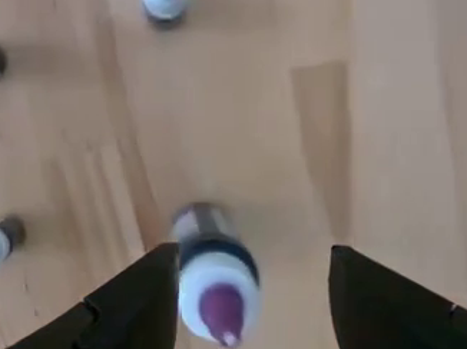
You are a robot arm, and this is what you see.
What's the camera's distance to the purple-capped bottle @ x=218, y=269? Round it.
Around 6in.
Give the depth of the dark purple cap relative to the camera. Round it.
The camera is 6in from the dark purple cap.
